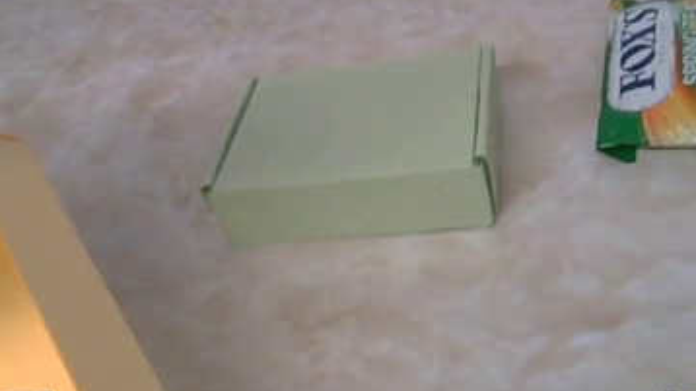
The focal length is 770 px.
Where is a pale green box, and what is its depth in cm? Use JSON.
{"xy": [370, 148], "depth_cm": 39.6}
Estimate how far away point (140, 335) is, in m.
0.394
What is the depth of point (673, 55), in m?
0.409
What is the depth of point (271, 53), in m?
0.581
